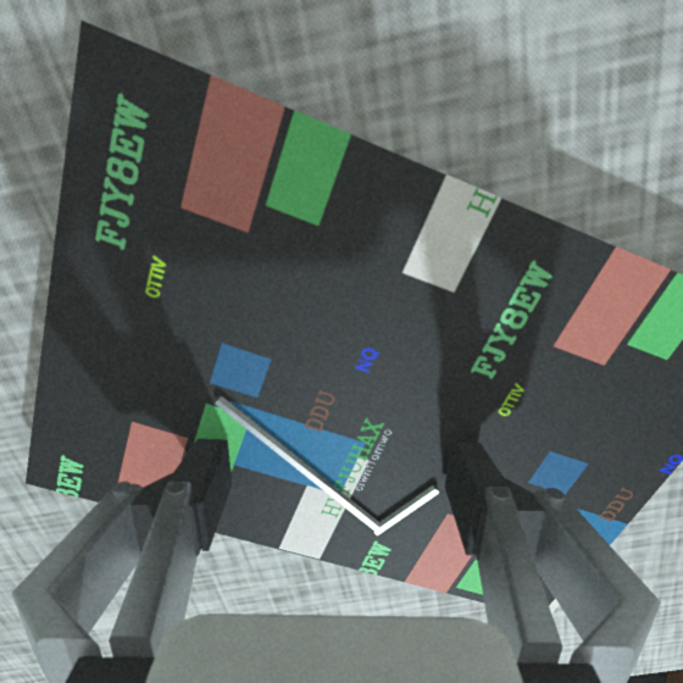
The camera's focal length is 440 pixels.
How far is the book near (333, 326) away from the hex key near (320, 479)? [centimeters] Just the number.
5.7
I need to know which is nearer the camera, the hex key near (320, 479) or the book near (333, 326).
book
Which is closer: pixel (22, 478), pixel (628, 120)?
pixel (628, 120)
If I drew a straight line from pixel (70, 499) to pixel (10, 382), how long would it be? [centimeters] Just the number.
5.5
Which is the far one, pixel (10, 382) or pixel (320, 83)?
pixel (10, 382)
